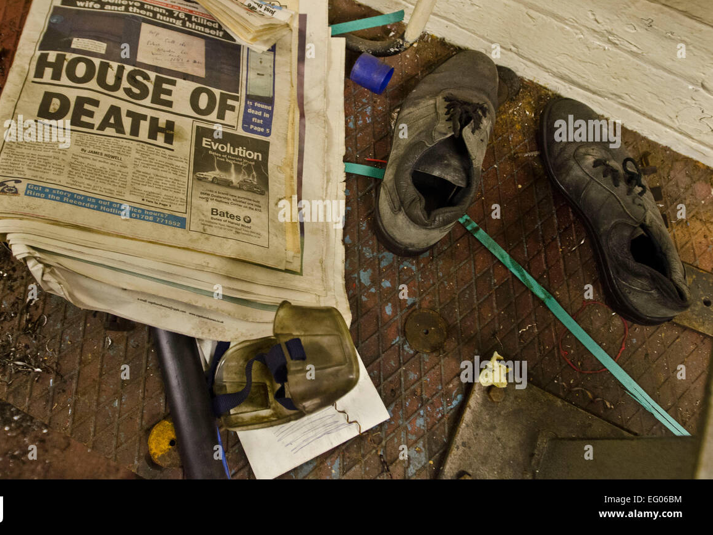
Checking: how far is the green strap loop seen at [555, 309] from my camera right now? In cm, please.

64.1cm

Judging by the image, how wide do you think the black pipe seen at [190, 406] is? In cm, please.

4.2cm

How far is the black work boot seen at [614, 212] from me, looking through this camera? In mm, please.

639mm

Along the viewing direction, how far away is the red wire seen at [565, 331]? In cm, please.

63.7cm

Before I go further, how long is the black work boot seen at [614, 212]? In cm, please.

28.8cm

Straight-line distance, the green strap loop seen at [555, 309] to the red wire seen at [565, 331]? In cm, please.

2.8cm

